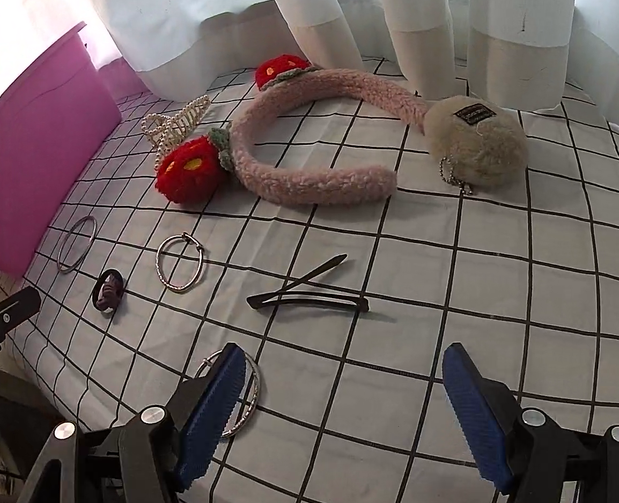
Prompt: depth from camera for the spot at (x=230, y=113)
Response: 32.4 cm

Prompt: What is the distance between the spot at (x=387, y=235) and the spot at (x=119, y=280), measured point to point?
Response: 20.8 cm

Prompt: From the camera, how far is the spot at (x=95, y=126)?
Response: 39.2 cm

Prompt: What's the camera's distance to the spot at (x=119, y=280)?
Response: 23.7 cm

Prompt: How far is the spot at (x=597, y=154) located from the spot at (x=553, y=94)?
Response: 6.3 cm

